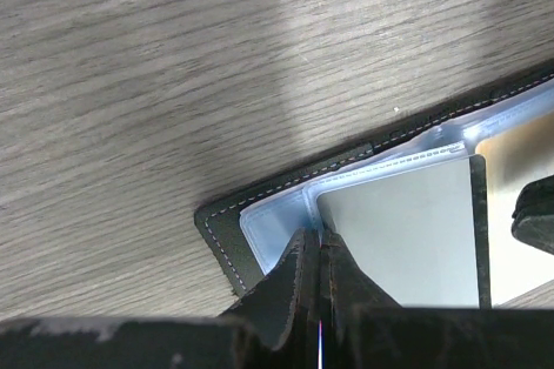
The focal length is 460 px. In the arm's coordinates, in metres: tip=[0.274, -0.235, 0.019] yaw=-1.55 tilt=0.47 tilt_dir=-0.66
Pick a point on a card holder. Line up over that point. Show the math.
Card holder: pixel (485, 113)
Spot straight below the gripper: (311, 226)
Gap right in the image ≈ 0.057 m
Gap up in the image ≈ 0.036 m
Image right, in the arm's axes = (cos(yaw), sin(yaw)) = (cos(-1.55), sin(-1.55)) = (0.021, -1.000)
Image up, in the arm's axes = (-sin(yaw), cos(yaw)) = (1.000, 0.021)
Move = gap right × image right + gap up × image up = 0.057 × (0.021, -1.000) + 0.036 × (1.000, 0.021) = (0.037, -0.056) m
New position = tip + move = (0.274, -0.235) + (0.037, -0.056) = (0.311, -0.291) m
Length of the move = √(0.037² + (-0.056)²) = 0.067 m
Lined up to begin with (within 0.02 m)? 0.067 ≥ 0.02, so no
